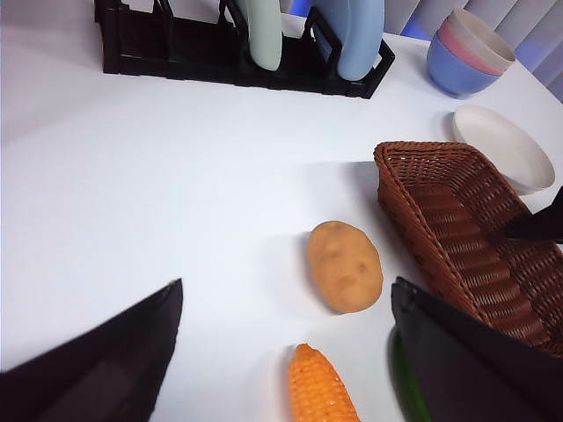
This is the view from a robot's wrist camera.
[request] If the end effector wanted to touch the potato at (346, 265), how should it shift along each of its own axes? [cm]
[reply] right 5.0 cm, down 9.3 cm, forward 19.3 cm
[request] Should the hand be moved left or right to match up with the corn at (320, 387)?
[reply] right
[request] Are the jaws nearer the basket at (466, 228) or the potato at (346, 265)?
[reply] the potato
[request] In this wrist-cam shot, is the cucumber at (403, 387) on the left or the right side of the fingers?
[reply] right
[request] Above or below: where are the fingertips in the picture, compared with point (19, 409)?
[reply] above
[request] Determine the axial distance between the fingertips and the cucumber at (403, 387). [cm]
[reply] about 15.1 cm
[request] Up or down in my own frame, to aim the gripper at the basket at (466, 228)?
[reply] down
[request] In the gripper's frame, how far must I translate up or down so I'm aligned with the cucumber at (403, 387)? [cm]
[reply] down 18.6 cm
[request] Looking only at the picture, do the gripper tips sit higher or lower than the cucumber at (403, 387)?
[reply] higher
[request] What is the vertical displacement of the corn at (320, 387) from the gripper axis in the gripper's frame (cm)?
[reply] down 14.1 cm
